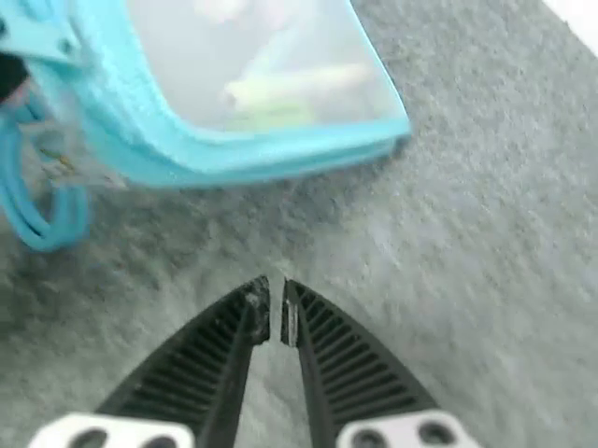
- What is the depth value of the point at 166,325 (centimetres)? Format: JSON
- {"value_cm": 19}
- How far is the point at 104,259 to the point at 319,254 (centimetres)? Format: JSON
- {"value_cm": 10}
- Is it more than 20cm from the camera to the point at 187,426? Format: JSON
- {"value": false}
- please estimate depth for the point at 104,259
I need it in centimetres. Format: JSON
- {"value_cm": 20}
